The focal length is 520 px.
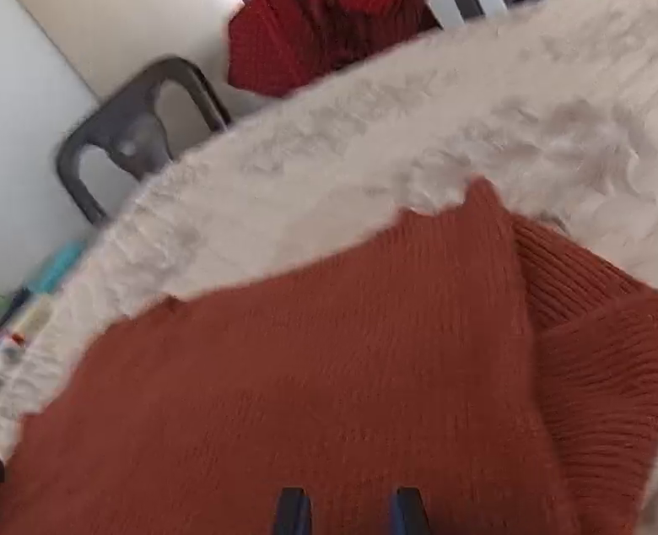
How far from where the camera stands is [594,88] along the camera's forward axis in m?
0.273

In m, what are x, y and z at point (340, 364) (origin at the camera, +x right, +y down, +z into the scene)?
(0.004, 0.034, 0.181)

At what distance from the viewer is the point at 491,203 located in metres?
0.198

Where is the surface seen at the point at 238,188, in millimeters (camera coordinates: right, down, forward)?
(-82, -74, 466)

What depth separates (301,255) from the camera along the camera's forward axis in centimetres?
29.4

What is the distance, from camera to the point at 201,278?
0.351 m

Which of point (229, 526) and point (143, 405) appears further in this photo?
point (143, 405)

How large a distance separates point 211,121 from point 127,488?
2.565 ft

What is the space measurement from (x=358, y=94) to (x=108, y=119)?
60.8 centimetres

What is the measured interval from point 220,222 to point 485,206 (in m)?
0.268

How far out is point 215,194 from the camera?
1.629 ft

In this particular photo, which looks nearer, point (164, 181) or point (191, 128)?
point (164, 181)

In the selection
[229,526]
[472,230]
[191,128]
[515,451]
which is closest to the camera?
[515,451]

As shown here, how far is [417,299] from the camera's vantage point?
0.603ft

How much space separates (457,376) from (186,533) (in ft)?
0.351

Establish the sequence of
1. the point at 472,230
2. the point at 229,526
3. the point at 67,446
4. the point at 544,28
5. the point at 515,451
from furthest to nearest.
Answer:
1. the point at 544,28
2. the point at 67,446
3. the point at 472,230
4. the point at 229,526
5. the point at 515,451

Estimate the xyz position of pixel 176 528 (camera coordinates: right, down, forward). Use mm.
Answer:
(-55, 90, 160)

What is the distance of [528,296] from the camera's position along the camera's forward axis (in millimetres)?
155

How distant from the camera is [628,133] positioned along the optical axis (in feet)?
0.720

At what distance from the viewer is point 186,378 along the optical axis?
0.233 meters

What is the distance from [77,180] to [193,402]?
0.901 m

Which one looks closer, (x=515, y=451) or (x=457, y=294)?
(x=515, y=451)

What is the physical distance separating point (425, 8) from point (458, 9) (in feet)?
0.181
